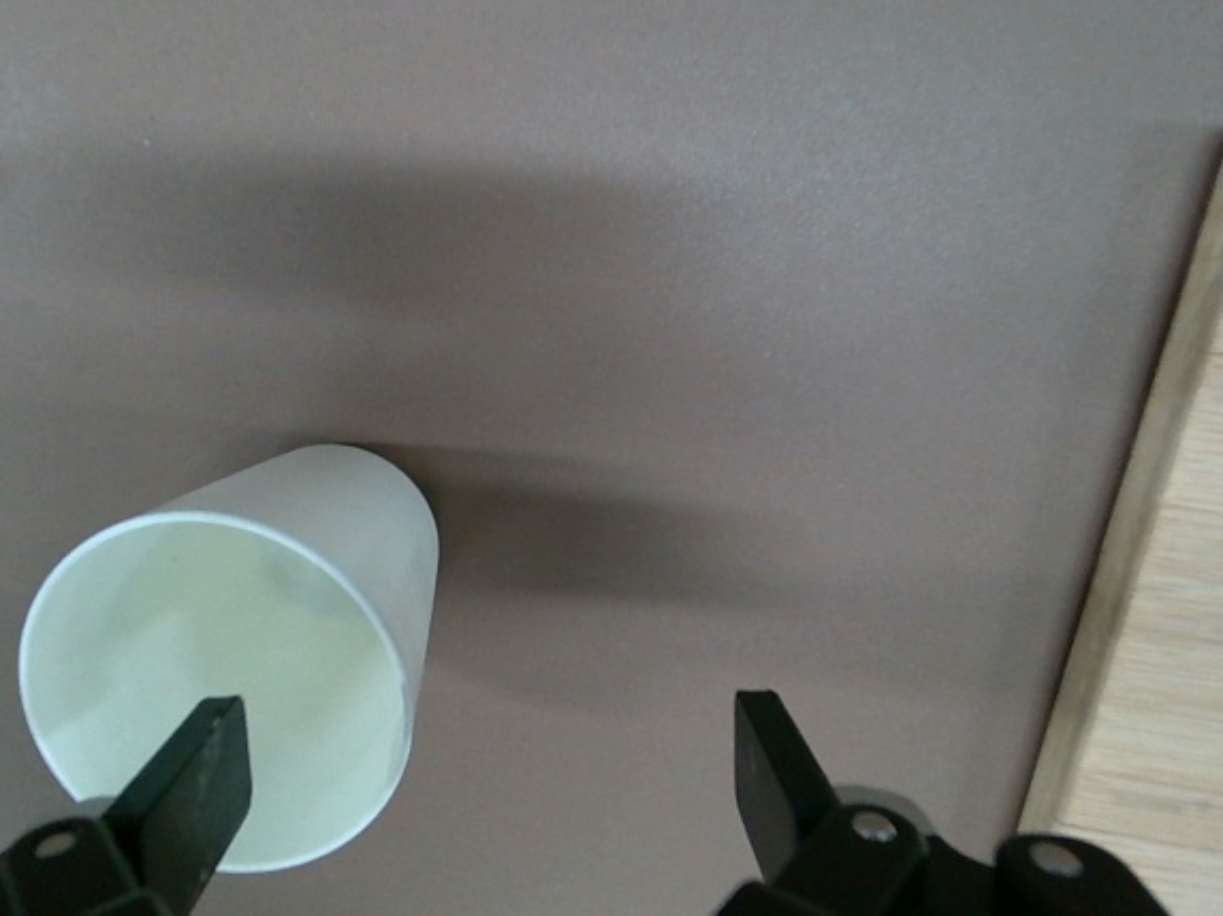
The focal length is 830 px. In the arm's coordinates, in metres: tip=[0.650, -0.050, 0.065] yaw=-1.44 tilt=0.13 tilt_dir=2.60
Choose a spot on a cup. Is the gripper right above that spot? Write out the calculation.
Cup: at (276, 586)
Going straight down, the gripper lands at: (522, 570)
Offset right in the image ~ -0.069 m
Offset up in the image ~ -0.005 m
Image right, in the arm's axes = (cos(yaw), sin(yaw)) = (cos(-1.44), sin(-1.44)) = (0.130, -0.991)
Image up, in the arm's axes = (-sin(yaw), cos(yaw)) = (0.991, 0.130)
Move = offset right * image right + offset up * image up = -0.069 * (0.130, -0.991) + (-0.005) * (0.991, 0.130) = (-0.014, 0.068) m
Goal = tip + move = (0.650, -0.050) + (-0.014, 0.068) = (0.636, 0.018) m
Distance to move = sqrt((-0.014)**2 + 0.068**2) = 0.069 m
Lined up (within 0.02 m)? 0.069 >= 0.02, so no
